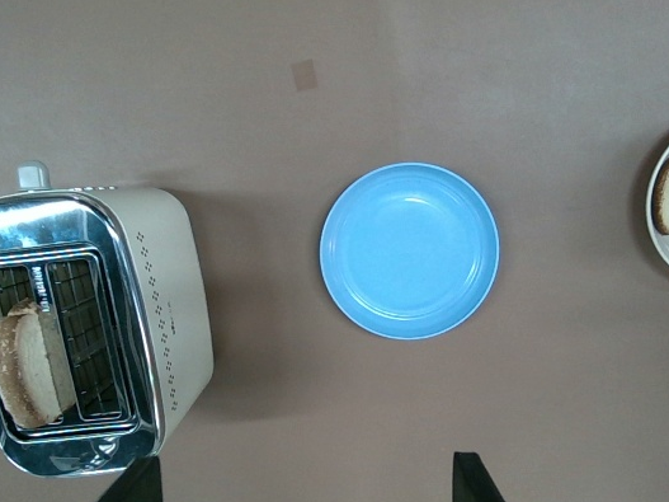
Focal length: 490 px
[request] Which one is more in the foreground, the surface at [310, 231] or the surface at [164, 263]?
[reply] The surface at [164, 263].
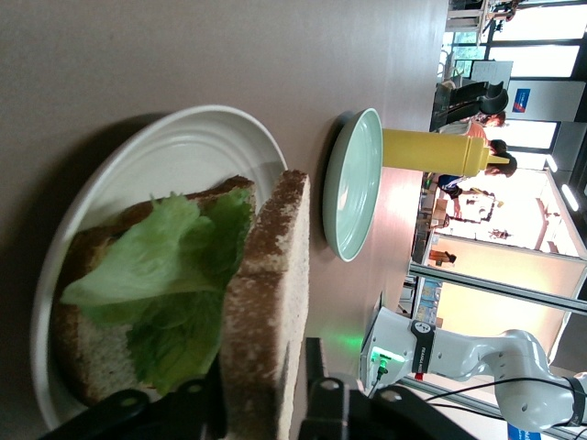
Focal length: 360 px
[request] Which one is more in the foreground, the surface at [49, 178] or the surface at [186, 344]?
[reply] The surface at [49, 178].
